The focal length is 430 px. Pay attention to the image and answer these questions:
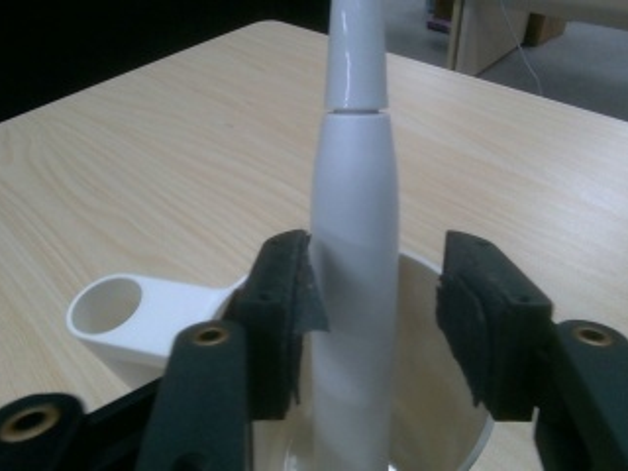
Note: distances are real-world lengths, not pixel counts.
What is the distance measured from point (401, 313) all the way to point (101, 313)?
0.282ft

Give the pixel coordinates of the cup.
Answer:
[450,391]

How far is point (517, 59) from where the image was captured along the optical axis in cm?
189.8

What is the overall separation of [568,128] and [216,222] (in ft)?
0.936

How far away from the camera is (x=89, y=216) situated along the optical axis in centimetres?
30.8

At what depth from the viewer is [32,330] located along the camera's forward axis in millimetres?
242

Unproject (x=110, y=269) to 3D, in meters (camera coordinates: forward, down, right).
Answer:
(0.269, 0.021, -0.125)

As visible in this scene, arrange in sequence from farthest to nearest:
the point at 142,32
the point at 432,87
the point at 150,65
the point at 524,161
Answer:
the point at 142,32 → the point at 150,65 → the point at 432,87 → the point at 524,161

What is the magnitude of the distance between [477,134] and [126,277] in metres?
0.298

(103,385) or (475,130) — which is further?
(475,130)

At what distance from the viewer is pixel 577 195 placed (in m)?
0.278

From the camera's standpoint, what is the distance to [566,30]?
209.1cm

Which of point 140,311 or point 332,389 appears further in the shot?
point 140,311

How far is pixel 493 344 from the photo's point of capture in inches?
2.83

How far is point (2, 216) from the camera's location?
1.039 feet

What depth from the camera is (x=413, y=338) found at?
12.3 cm

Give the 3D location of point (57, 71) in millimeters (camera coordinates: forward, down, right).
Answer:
(518, -195, -303)

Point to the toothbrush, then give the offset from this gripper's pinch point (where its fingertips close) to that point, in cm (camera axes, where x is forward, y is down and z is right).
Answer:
[356, 256], offset (-2.2, -0.4, -0.5)

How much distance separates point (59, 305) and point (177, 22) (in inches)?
19.01
